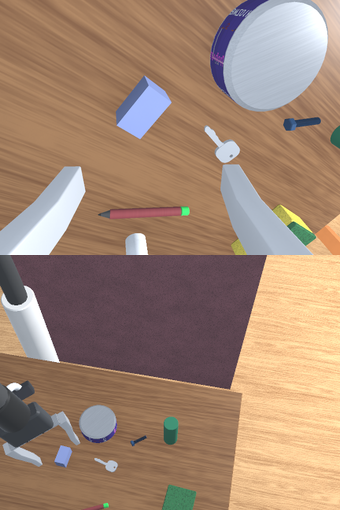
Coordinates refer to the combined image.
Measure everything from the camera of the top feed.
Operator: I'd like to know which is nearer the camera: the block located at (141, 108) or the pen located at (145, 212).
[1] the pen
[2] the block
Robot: 2
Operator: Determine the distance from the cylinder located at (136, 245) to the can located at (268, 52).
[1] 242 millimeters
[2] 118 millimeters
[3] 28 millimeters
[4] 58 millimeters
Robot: 1
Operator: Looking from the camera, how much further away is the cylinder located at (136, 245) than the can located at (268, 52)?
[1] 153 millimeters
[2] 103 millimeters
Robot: 2
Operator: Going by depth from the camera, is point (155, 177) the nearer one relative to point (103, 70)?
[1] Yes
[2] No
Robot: 2
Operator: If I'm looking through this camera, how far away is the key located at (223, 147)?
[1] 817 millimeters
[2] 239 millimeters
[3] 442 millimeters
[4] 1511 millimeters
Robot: 2
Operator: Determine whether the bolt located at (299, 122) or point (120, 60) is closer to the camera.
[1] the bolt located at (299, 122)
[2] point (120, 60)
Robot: 2
